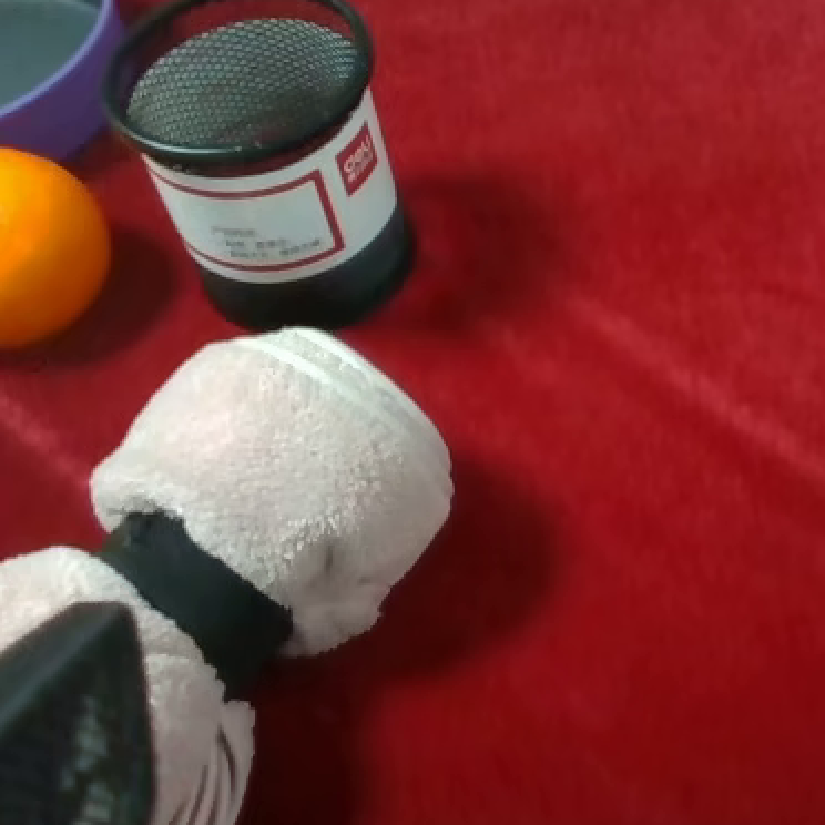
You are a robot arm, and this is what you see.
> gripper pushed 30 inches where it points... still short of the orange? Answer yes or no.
no
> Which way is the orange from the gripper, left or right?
left
